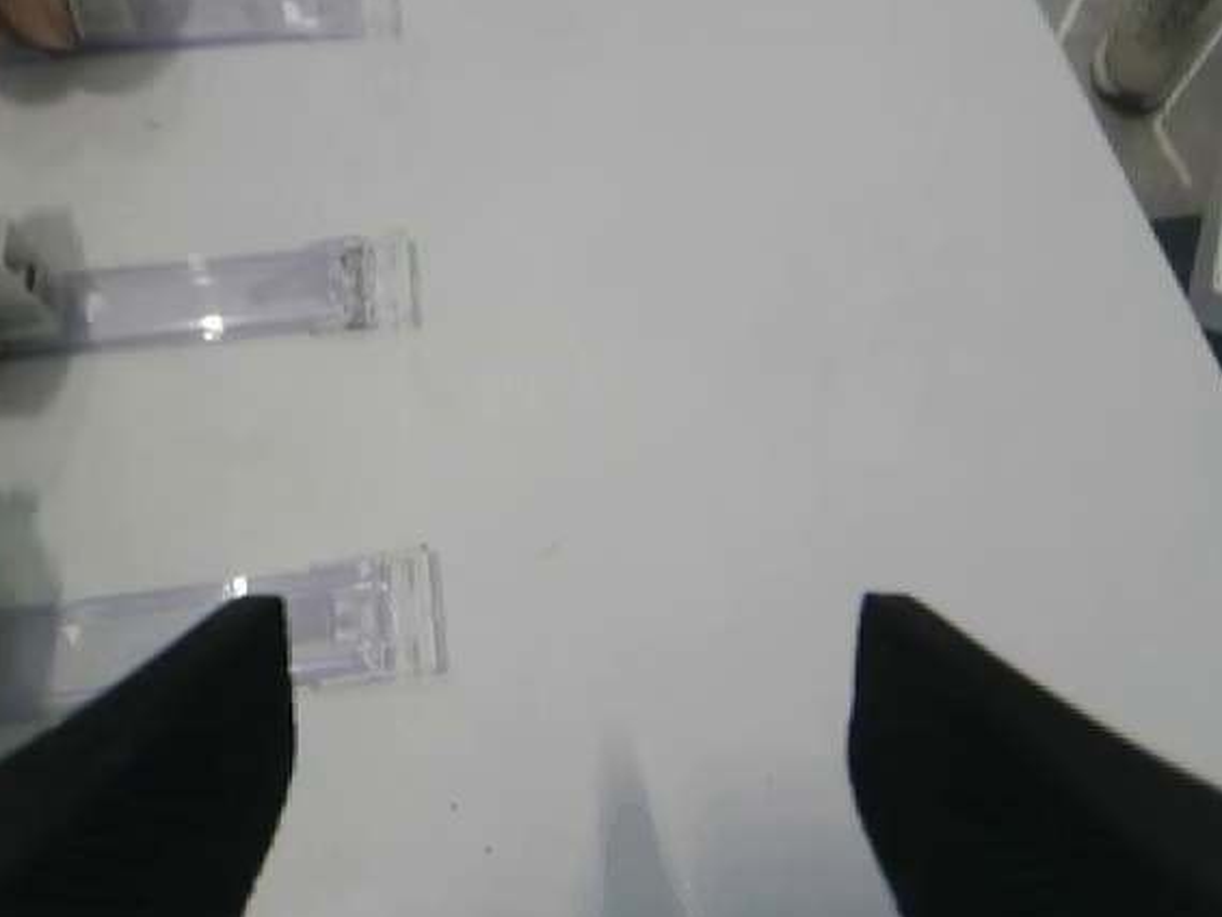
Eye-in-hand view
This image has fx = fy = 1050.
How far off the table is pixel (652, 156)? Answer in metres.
0.000 m
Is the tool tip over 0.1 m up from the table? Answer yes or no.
yes
